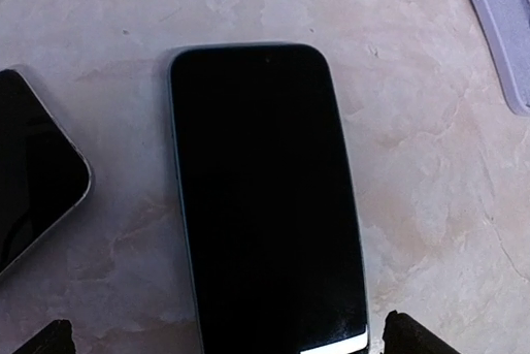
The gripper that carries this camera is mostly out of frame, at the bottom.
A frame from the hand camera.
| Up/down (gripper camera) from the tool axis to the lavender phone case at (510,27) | Up. |
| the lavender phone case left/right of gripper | Right. |
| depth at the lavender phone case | 7.9 inches. |
